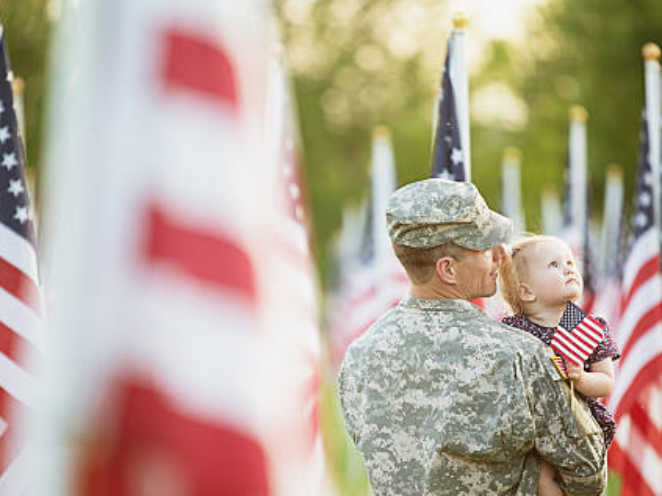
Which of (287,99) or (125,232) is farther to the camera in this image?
(287,99)

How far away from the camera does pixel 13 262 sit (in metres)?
10.2

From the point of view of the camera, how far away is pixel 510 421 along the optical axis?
268 inches

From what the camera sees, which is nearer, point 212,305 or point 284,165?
point 212,305

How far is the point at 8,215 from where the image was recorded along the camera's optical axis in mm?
10270

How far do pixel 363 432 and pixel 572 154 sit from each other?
42.4ft

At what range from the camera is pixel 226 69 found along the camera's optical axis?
4801 millimetres

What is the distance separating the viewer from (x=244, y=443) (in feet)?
14.9

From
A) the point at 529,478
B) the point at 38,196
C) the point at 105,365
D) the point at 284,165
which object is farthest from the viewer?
the point at 38,196

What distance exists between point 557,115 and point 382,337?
4723 cm

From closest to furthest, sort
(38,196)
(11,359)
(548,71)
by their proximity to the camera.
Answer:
(11,359) < (38,196) < (548,71)

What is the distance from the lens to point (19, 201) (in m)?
10.3

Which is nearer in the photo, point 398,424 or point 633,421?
point 398,424

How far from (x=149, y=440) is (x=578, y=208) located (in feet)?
52.9

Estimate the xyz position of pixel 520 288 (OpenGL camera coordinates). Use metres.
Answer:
(0.70, -0.15, -8.59)

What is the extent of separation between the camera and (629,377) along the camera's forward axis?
13.3 metres

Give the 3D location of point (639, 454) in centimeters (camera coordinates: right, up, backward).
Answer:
(175, -117, -1323)

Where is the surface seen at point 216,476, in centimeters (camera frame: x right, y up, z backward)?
(-22, -44, -448)

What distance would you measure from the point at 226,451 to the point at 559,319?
415 centimetres

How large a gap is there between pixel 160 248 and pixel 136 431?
1.24 feet

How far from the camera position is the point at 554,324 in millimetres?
8508

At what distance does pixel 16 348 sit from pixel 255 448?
555cm

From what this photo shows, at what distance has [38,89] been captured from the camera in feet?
221
